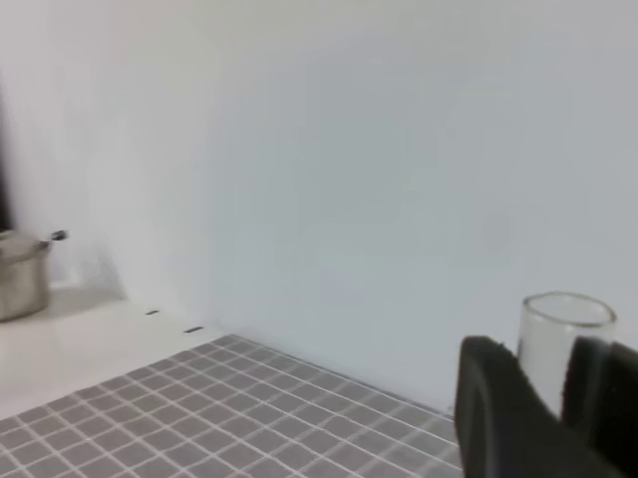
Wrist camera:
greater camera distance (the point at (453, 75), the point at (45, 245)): the point at (45, 245)
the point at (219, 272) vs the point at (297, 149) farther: the point at (219, 272)
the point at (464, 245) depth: 68cm
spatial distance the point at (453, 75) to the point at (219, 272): 56cm
